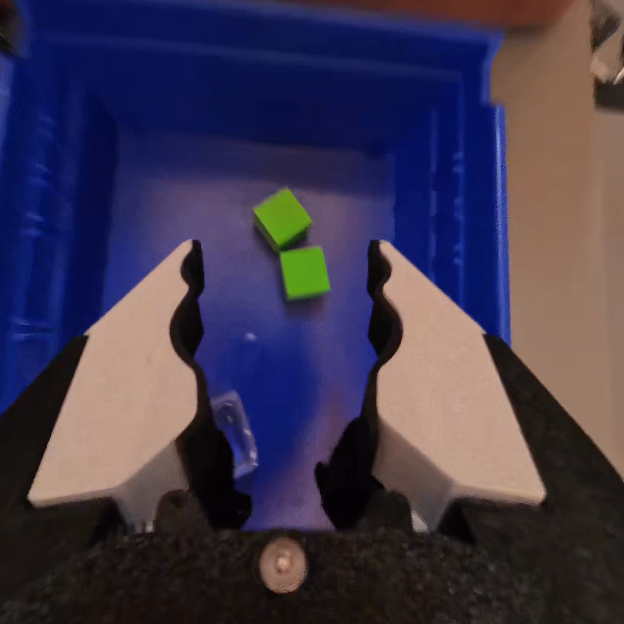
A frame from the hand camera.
Camera distance of the point at x=460, y=147, in cm?
About 19.9 cm.
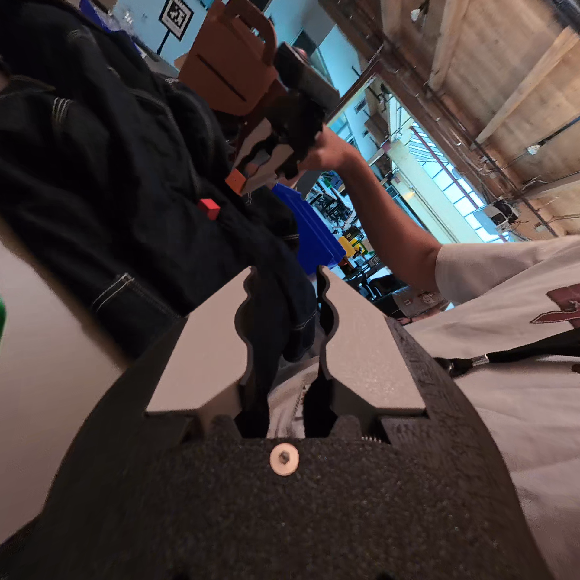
Camera distance of the point at x=264, y=132, in cm?
About 36.4 cm.
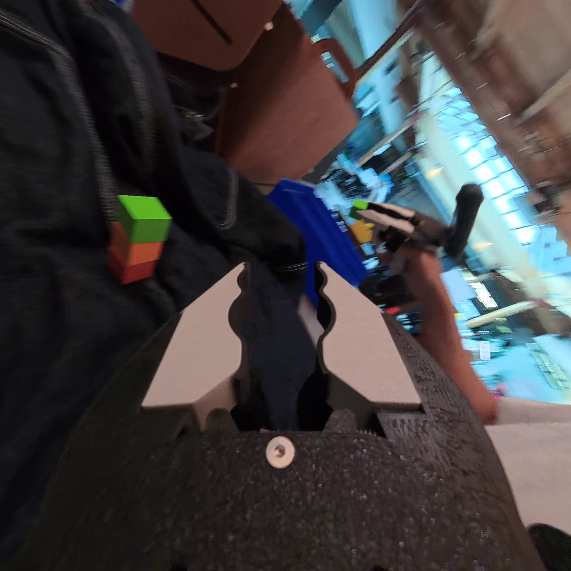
Camera distance of the point at x=265, y=250, in cm?
About 37.5 cm.
